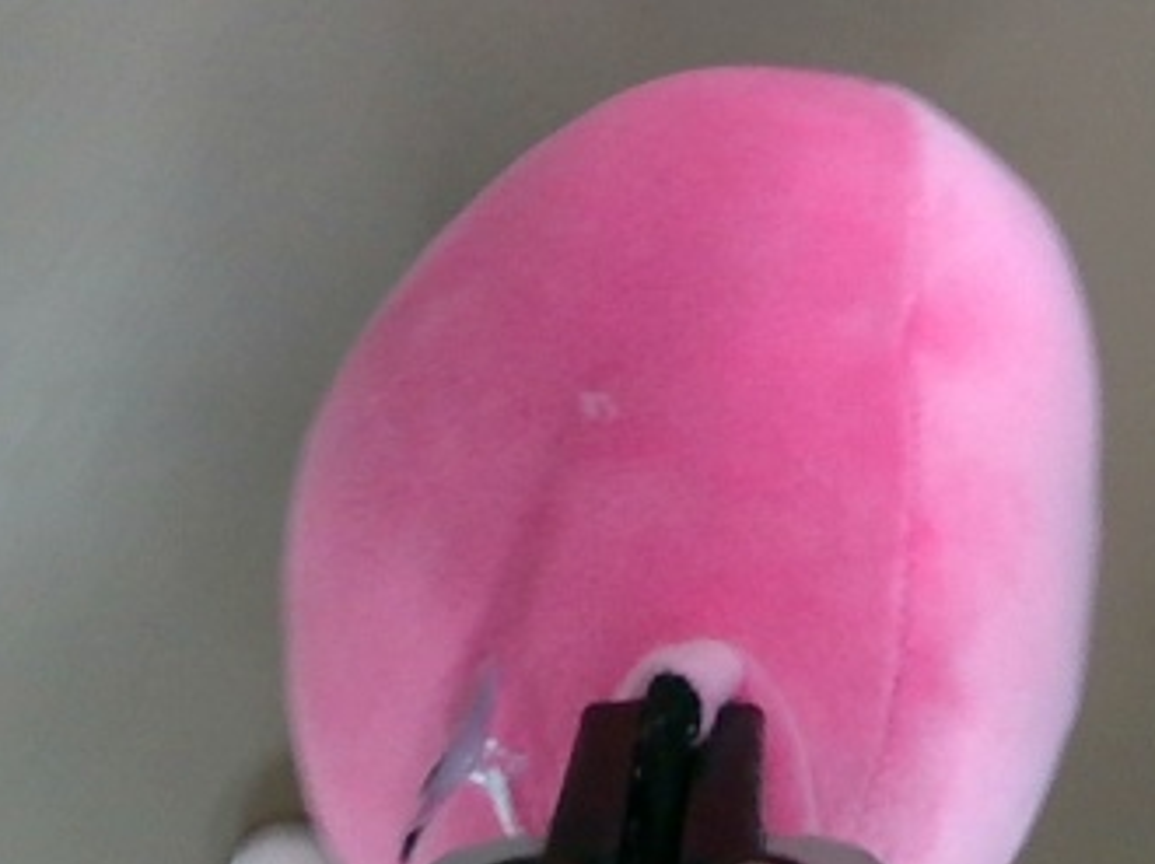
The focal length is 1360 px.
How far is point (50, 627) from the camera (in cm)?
51.7
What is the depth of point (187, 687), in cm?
54.3
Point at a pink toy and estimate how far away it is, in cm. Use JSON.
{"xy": [726, 407], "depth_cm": 18.2}
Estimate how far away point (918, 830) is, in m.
0.162
